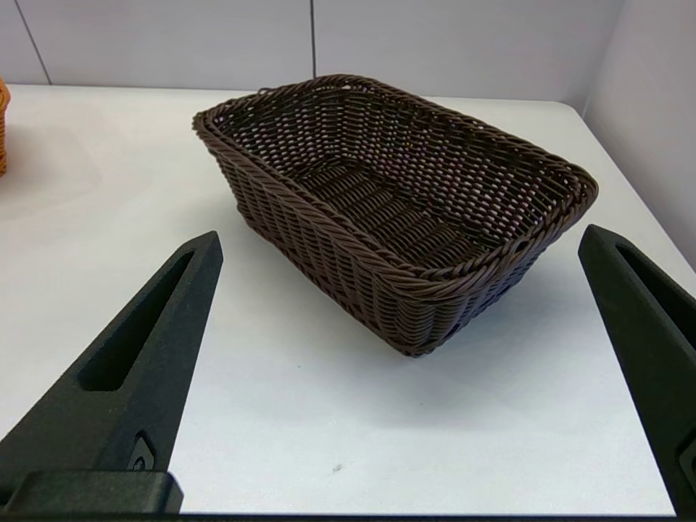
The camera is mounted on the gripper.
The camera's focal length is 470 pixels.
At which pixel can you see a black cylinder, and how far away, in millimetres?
I don't see the black cylinder anywhere in the frame.
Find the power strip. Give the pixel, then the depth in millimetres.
I don't see the power strip anywhere in the frame.
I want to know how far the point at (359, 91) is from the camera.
532 millimetres
